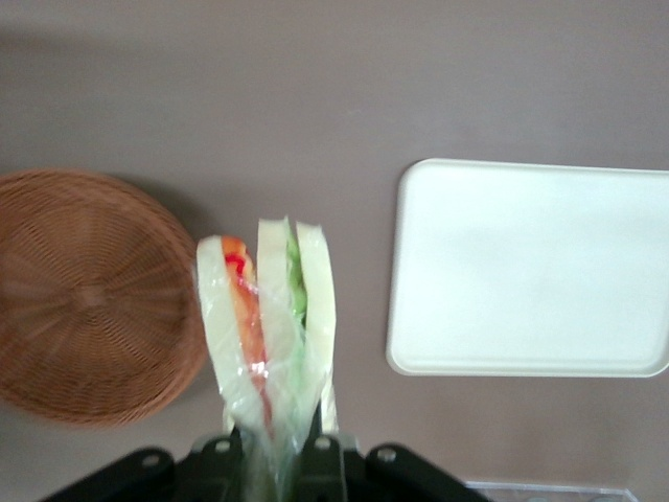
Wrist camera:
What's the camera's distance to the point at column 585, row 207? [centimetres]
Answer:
I'd estimate 48.2 centimetres.
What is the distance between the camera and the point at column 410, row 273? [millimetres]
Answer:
It's roughly 490 millimetres from the lens.
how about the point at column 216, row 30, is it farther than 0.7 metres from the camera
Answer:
no
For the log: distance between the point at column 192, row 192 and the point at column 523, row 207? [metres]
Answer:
approx 0.385 metres
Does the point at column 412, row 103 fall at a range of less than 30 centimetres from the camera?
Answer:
no
